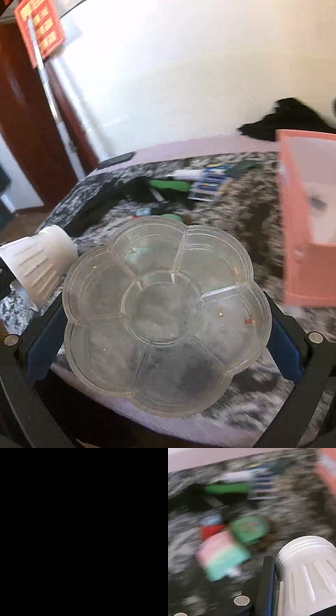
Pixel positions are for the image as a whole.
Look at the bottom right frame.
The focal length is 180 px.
[request] What's the straight distance from the pink-and-teal packet at (220, 557) over to the green marker at (228, 488)?
[reply] Roughly 16.5 centimetres
[request] For a two-finger grasp, how wide is the green round tin at (250, 528)?
[reply] Roughly 7.3 centimetres
